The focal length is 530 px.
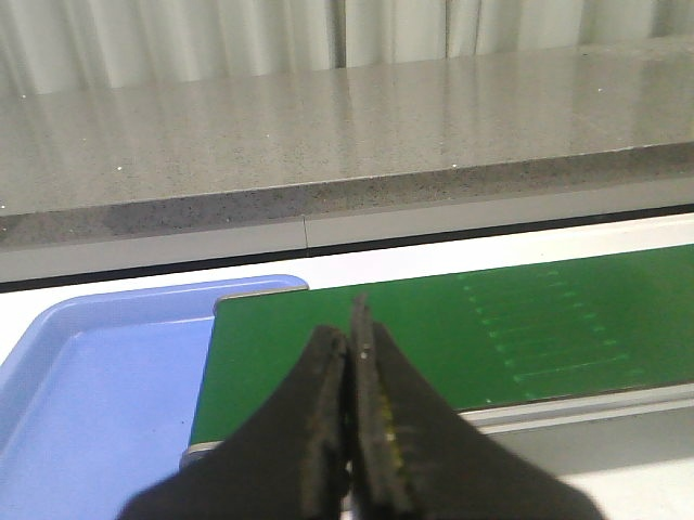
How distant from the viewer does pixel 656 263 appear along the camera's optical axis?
0.432 metres

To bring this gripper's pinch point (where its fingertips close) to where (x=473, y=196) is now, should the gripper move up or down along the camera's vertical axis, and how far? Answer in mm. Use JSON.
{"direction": "up", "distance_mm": 79}

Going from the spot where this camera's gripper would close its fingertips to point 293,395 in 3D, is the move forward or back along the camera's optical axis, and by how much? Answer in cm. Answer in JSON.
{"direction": "back", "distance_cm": 3.5}

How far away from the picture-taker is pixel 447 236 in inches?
24.25

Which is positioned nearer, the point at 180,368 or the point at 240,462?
the point at 240,462

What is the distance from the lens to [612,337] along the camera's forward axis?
1.190 ft

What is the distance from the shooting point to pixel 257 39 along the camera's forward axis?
0.963 m

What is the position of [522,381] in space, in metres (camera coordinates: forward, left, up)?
(0.334, -0.108, -0.089)

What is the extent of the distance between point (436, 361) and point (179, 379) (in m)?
0.219

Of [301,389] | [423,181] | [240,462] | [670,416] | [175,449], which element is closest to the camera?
[240,462]

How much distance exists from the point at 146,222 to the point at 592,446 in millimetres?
454

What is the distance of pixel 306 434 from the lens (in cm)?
7.0

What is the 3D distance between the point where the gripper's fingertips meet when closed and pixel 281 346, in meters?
0.271

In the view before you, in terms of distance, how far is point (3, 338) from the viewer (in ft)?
1.667

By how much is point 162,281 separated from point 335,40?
0.601 meters

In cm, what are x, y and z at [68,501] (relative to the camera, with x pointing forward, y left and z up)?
(35.2, 18.2, -17.1)

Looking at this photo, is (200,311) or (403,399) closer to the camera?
(403,399)

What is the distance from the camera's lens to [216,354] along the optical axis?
37.6 cm

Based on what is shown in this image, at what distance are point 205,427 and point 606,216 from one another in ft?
1.665

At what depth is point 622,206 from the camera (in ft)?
2.025

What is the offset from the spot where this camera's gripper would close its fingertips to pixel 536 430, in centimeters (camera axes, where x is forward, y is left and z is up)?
(21.3, -11.5, -8.4)

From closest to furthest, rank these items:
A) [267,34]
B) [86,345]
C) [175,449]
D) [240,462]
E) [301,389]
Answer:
1. [240,462]
2. [301,389]
3. [175,449]
4. [86,345]
5. [267,34]

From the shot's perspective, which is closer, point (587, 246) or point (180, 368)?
point (180, 368)

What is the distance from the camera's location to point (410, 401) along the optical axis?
7.9cm

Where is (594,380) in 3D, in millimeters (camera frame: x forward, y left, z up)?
(331, -152, -88)

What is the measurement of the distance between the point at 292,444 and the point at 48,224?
1.879 feet

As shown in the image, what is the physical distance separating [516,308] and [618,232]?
29.2 cm
